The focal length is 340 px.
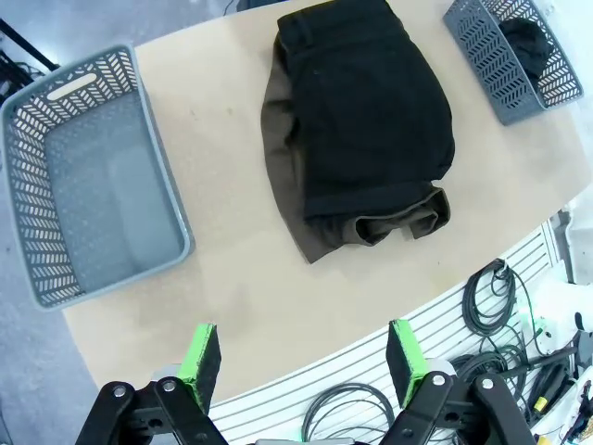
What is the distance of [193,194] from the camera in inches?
18.82

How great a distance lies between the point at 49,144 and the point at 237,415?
0.611 m

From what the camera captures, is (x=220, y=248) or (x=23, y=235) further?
(x=220, y=248)

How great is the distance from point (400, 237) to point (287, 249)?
0.184 m

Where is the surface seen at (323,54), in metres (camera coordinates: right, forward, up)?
(0.039, 0.426, 0.237)

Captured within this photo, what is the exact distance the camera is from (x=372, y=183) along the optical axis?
1.424 feet

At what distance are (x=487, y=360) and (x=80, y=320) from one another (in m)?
0.840

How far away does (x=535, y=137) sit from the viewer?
59.9 centimetres

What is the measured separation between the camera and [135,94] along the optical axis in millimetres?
469

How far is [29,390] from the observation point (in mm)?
1119

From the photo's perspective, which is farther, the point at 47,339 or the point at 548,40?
the point at 47,339

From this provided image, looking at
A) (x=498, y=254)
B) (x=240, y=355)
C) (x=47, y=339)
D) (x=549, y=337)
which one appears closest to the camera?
(x=240, y=355)

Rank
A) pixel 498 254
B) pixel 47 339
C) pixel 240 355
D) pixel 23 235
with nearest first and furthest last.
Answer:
1. pixel 23 235
2. pixel 240 355
3. pixel 498 254
4. pixel 47 339

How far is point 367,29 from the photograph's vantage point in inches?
16.66

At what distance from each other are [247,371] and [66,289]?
29.5 centimetres

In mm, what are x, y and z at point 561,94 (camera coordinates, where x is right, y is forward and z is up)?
(614, 557, 301)

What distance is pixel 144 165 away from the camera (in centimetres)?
46.3

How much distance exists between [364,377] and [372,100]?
532mm

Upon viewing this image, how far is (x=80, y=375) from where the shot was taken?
1.186 meters

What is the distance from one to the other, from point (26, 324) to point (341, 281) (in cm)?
153.7

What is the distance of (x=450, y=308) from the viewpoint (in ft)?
2.239

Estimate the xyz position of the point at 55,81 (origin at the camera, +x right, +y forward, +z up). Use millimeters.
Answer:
(-333, 347, 198)

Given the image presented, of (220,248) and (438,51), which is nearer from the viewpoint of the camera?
(220,248)
